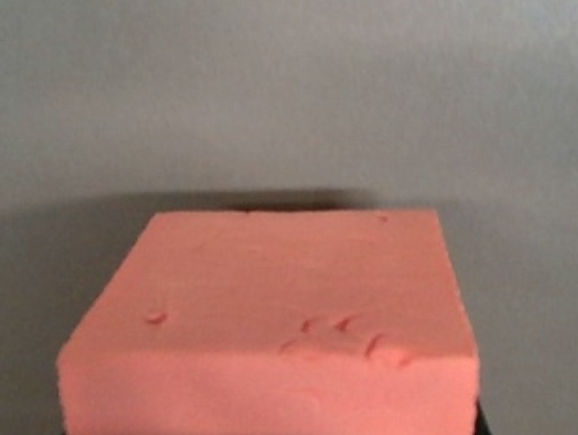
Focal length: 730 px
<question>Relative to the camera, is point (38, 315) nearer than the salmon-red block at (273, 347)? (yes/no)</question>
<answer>no</answer>
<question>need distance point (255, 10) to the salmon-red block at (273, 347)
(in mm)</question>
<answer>90 mm</answer>
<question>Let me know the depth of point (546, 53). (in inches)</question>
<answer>6.8 in</answer>
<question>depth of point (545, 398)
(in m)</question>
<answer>0.205 m</answer>
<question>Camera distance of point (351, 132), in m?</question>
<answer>0.178 m</answer>
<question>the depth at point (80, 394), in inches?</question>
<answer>4.4 in</answer>
